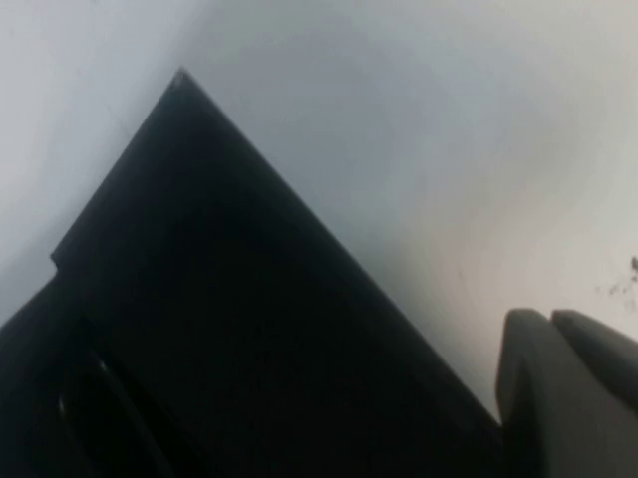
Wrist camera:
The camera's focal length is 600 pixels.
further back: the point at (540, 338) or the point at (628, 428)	The point at (540, 338)
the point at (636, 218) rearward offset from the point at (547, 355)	0.068 m
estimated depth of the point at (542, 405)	0.084 m
